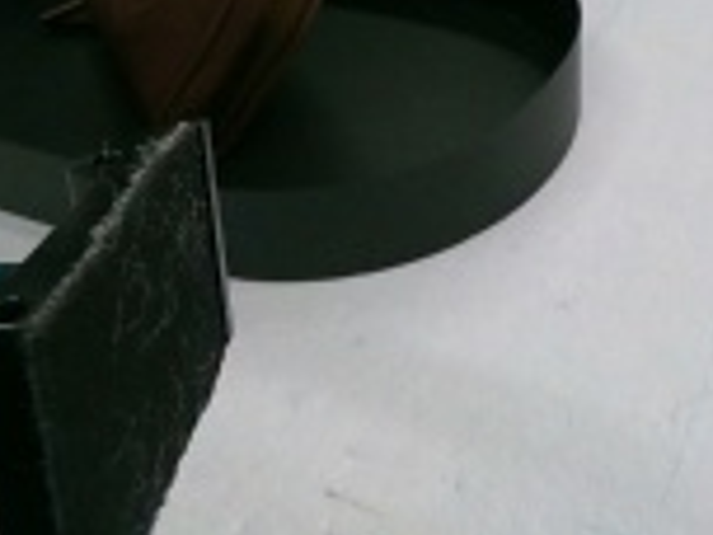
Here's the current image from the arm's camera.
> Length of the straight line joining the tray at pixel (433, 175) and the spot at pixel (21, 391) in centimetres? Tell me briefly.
Roughly 18.1 centimeters in a straight line.
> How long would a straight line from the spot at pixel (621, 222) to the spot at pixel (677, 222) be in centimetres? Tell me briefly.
Close to 1.5 centimeters.
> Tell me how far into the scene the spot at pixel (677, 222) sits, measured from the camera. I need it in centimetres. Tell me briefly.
It's roughly 26.0 centimeters from the lens.
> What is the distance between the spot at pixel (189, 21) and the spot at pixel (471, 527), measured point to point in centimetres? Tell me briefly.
I get 16.1 centimeters.
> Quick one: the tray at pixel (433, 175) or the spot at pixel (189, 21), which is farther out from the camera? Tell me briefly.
Probably the spot at pixel (189, 21).
